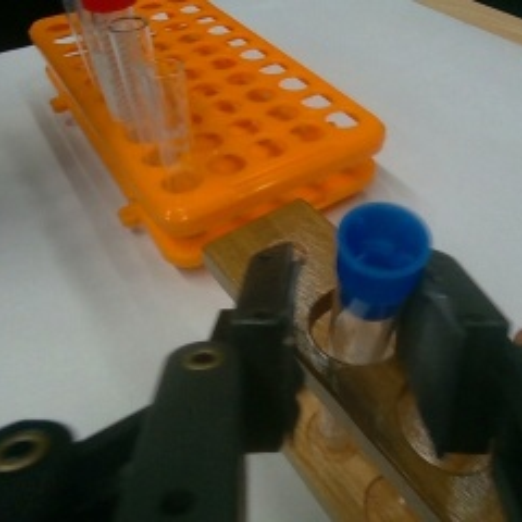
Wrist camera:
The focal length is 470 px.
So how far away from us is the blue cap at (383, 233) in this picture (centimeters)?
7.4 cm
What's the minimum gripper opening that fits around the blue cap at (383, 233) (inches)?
0.5 in
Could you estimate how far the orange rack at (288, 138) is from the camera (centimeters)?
23.2 cm
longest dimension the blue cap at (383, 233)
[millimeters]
18 mm
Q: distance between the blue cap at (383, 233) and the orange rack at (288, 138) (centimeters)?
16.8 cm
